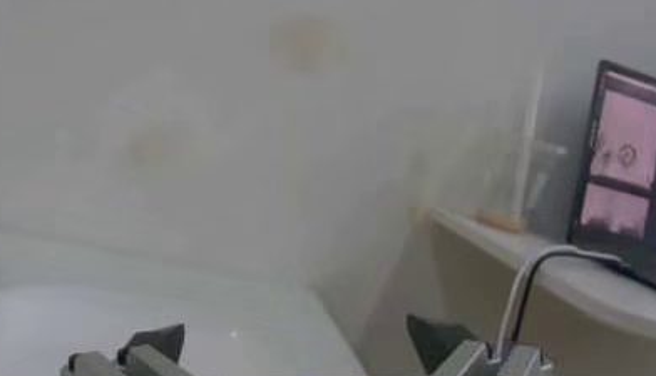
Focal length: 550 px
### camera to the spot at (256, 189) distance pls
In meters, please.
Somewhere near 0.73 meters.

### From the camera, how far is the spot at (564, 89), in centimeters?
It's roughly 84 centimeters from the lens.

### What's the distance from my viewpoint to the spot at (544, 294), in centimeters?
It's roughly 87 centimeters from the lens.

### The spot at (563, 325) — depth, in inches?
35 inches.

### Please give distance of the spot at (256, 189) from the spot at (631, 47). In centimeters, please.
I'd say 59 centimeters.

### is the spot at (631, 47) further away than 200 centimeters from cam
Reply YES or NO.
NO

